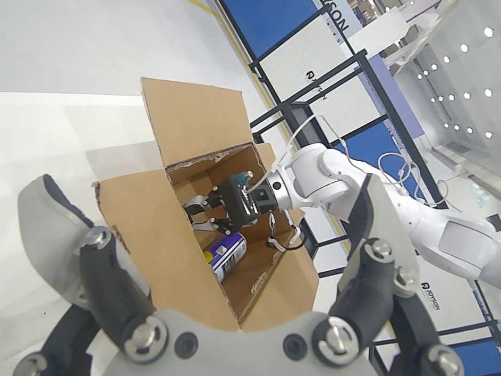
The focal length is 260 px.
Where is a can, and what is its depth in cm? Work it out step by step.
Position in the image: (224, 254)
Endpoints: (214, 242), (236, 264)
Apparent size = sqrt((236 - 214)^2 + (264 - 242)^2) = 31 px
Real size: about 6.1 cm
Depth = focal length * real size / apparent size = 260 * 6.1 / 31 = 51.2 cm
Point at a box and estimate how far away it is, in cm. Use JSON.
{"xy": [201, 125], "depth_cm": 42.2}
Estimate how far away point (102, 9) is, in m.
1.598
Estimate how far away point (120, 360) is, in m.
0.057
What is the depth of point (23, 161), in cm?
34.6
